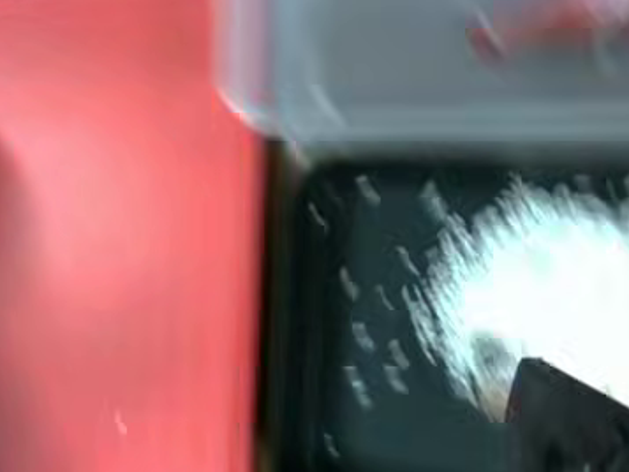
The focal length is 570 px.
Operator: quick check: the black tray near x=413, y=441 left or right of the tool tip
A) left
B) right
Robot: B)
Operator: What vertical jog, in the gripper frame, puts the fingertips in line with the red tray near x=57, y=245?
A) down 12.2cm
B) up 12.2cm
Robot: A)
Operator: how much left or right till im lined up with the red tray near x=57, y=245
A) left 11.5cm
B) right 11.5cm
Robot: A)
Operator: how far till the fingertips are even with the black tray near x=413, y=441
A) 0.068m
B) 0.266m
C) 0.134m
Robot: C)
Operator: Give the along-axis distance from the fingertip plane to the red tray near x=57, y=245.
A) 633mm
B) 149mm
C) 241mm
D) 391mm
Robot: C)
